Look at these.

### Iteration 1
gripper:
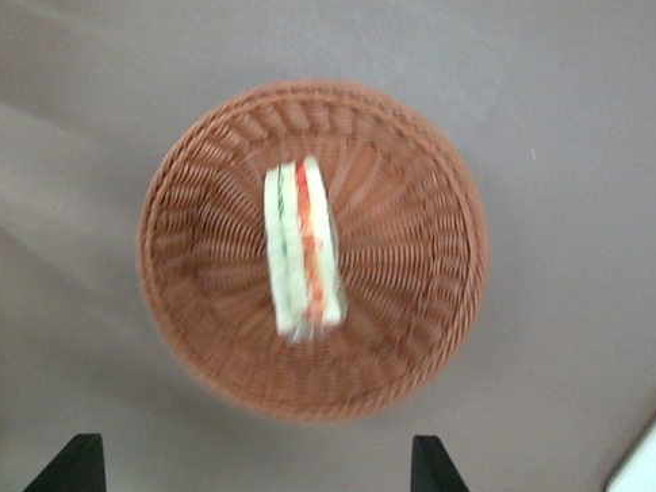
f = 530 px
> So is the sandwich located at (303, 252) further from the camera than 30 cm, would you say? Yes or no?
yes

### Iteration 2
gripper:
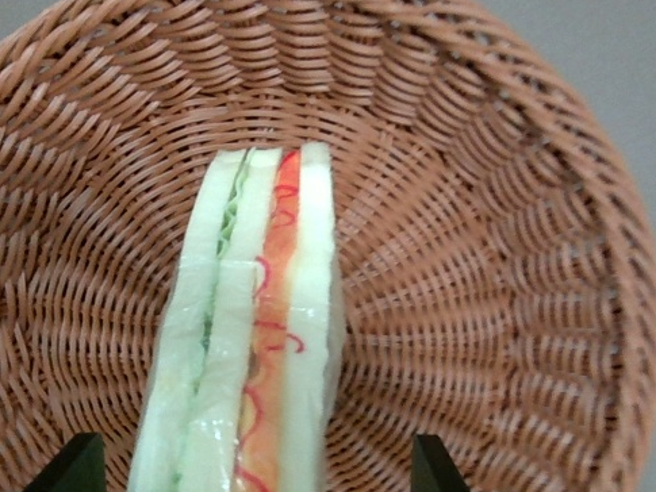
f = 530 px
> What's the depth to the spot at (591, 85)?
23.7 cm
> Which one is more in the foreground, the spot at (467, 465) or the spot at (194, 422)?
the spot at (194, 422)
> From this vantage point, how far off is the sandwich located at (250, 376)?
13.9 cm

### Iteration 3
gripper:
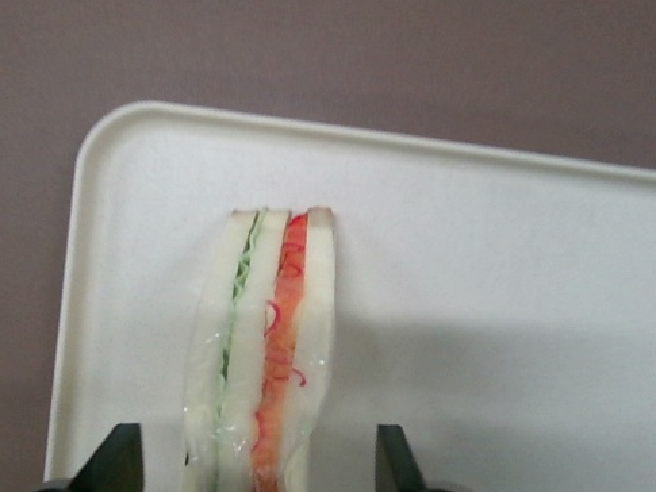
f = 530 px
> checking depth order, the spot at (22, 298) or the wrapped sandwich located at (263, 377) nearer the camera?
the wrapped sandwich located at (263, 377)
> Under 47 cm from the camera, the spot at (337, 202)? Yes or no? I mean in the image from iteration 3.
yes
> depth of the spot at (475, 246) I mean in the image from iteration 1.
42.9 cm
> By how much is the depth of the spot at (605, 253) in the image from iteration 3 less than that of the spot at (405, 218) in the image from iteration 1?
22.1 cm
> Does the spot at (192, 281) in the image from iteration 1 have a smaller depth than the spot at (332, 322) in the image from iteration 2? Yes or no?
no
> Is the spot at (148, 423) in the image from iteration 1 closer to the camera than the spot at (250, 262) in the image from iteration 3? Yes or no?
no
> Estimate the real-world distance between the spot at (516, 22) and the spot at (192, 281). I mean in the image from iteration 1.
35.6 cm
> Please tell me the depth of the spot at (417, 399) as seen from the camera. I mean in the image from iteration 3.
24.6 cm
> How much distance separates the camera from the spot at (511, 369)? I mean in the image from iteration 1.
51.3 cm
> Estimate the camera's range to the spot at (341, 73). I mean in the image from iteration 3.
24.4 cm
